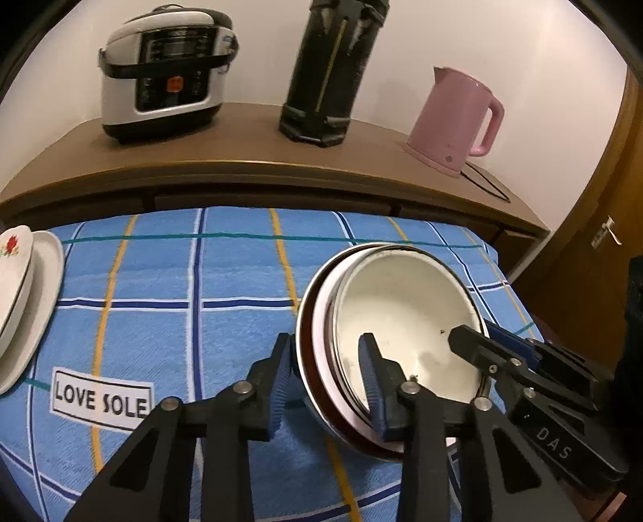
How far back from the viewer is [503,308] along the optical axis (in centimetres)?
26.4

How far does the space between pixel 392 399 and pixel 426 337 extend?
95 millimetres

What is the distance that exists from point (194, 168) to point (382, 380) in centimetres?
26.4

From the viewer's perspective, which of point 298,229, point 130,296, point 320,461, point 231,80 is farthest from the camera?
point 231,80

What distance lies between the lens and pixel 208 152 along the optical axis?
237mm

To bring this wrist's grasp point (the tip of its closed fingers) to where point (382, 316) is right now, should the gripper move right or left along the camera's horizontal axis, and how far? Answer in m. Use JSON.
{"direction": "right", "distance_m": 0.038}

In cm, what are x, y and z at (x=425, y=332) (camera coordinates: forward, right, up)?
(15.4, 6.9, -3.8)

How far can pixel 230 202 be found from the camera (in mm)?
269

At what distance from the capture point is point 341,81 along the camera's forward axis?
255 mm

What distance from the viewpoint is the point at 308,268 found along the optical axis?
0.217 m

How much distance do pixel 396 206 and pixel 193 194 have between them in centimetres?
28.0

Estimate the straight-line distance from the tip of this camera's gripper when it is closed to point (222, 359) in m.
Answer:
0.070

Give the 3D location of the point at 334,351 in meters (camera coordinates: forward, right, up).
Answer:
(0.092, 0.004, -0.029)

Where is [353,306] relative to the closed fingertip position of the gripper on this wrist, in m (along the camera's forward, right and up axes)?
(0.009, 0.017, 0.017)

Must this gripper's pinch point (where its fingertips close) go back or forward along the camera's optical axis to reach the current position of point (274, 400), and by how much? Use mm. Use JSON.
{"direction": "back", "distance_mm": 55}

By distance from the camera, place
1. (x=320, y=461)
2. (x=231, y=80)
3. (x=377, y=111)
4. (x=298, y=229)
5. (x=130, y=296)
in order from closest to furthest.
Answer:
(x=320, y=461) < (x=130, y=296) < (x=298, y=229) < (x=231, y=80) < (x=377, y=111)

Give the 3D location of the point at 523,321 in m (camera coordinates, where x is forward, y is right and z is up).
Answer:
(0.260, 0.284, -0.064)

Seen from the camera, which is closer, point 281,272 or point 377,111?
point 281,272

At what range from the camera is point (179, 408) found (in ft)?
0.202

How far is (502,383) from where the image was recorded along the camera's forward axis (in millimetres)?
90

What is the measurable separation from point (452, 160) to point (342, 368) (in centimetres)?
49.3

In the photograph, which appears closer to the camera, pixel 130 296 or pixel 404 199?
pixel 130 296

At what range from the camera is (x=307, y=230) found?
25.3 cm

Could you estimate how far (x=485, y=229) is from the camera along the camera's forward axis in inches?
17.78

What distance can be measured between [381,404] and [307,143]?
0.347 meters

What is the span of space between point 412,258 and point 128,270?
218 millimetres

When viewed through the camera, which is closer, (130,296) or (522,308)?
(130,296)
